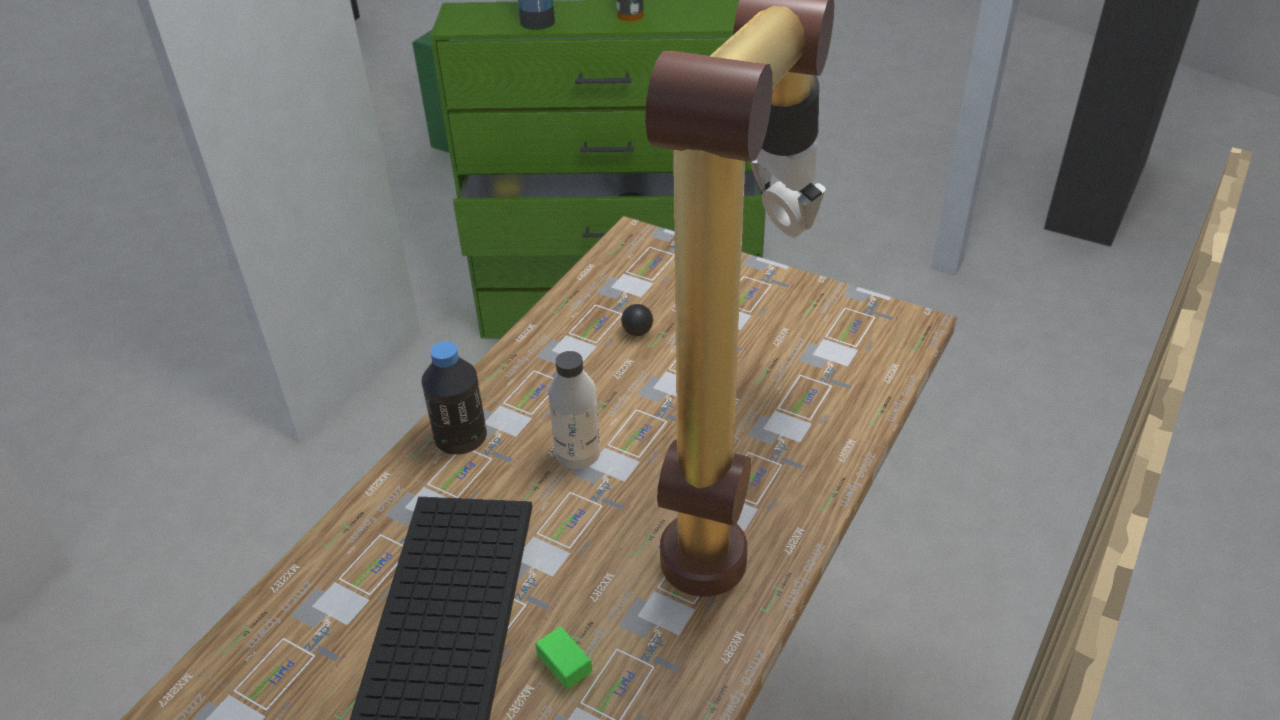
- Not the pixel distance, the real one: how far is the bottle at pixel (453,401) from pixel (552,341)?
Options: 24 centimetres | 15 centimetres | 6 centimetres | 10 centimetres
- 24 centimetres
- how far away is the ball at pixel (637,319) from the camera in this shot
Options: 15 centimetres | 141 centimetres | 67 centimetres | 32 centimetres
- 141 centimetres
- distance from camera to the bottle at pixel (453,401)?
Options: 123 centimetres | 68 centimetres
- 123 centimetres
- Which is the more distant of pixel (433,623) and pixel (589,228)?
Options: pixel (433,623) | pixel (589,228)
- pixel (589,228)
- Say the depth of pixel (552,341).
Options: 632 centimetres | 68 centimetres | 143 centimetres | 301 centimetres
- 143 centimetres
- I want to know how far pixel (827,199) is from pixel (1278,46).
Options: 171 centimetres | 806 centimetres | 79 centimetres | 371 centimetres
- 171 centimetres
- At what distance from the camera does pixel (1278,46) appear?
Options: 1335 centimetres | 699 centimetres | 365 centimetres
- 365 centimetres
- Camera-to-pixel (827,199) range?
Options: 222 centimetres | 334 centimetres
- 334 centimetres
